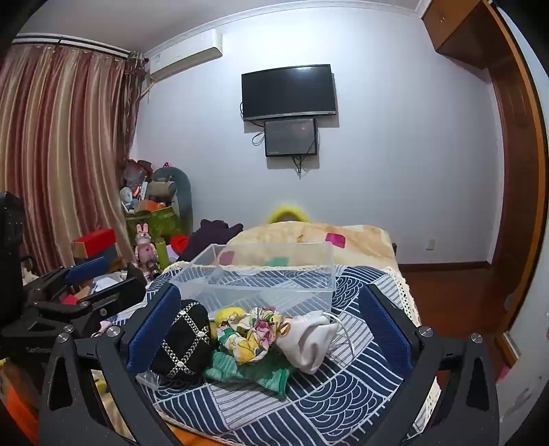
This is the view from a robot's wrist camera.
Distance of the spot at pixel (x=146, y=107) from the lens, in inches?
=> Approx. 69.9 inches
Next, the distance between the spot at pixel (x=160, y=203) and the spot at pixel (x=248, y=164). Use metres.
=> Approx. 0.850 metres
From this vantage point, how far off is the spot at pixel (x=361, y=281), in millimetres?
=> Approx. 340 millimetres
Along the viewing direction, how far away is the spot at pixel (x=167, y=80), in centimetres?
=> Approx. 163.5 centimetres
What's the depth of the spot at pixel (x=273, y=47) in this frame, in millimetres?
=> Approx. 1331 millimetres
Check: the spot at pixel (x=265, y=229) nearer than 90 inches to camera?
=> Yes
